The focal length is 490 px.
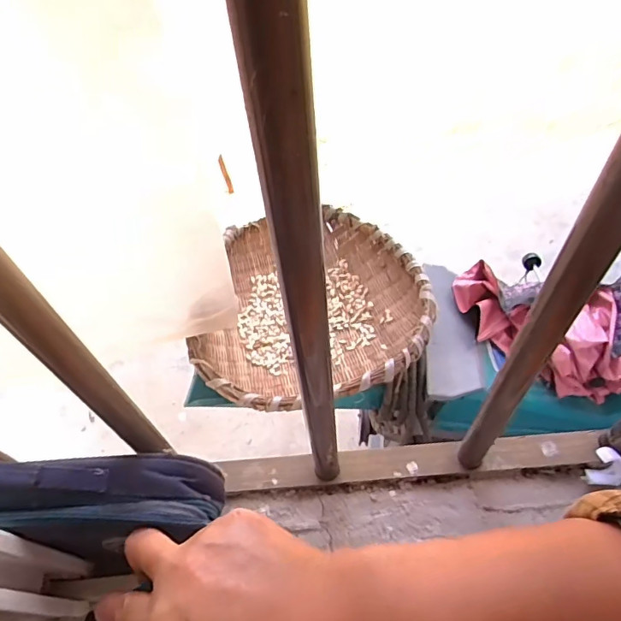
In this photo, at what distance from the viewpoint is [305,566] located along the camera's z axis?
24.1 centimetres

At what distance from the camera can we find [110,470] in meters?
0.286

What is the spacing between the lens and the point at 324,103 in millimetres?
1983

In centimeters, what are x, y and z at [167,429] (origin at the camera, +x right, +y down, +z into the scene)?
(-43.0, 35.8, 146.0)

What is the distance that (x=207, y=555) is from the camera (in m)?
0.241

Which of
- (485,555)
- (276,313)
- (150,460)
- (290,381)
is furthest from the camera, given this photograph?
(276,313)

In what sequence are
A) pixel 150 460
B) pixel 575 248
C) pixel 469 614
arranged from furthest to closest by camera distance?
pixel 150 460
pixel 469 614
pixel 575 248

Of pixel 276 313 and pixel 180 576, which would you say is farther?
pixel 276 313

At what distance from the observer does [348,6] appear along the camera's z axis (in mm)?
1820

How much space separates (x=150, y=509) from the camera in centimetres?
27.7

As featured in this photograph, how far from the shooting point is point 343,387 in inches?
27.28

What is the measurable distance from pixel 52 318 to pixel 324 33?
1.993m

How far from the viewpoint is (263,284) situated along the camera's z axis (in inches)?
37.06

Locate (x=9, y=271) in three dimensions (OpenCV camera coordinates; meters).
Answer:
(-0.112, -0.015, 0.182)

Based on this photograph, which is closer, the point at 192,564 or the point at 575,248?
the point at 575,248

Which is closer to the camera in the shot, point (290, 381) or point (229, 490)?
point (229, 490)

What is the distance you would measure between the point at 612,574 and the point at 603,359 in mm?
632

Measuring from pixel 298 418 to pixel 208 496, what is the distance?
110.8 cm

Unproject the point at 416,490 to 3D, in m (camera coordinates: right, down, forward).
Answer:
(0.082, 0.140, 0.379)

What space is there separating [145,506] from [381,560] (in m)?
0.135

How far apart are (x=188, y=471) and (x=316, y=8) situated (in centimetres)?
196.8

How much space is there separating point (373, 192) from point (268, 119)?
6.357 feet

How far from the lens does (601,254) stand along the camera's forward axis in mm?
191
